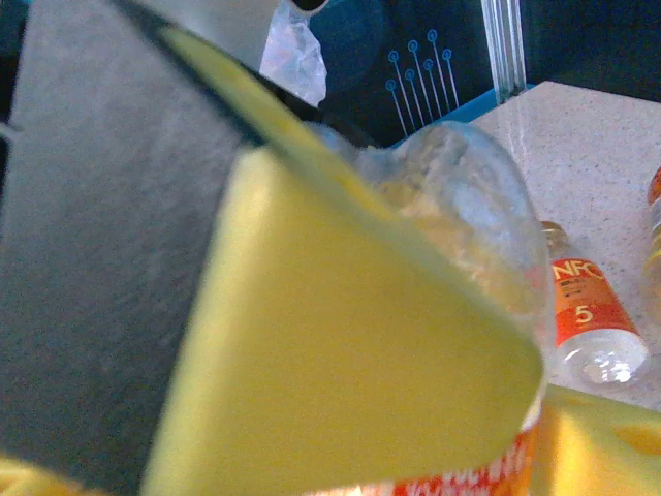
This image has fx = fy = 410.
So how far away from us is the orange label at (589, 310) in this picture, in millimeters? 275 millimeters or so.
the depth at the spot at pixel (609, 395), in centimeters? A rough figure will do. That's 29 centimeters.
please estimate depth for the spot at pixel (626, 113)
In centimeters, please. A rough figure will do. Roughly 52 centimeters from the viewpoint.
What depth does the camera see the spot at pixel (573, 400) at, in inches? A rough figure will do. I'd say 3 inches.
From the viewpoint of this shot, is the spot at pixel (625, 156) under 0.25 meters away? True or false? False
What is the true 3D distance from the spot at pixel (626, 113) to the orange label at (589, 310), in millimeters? 391 millimeters
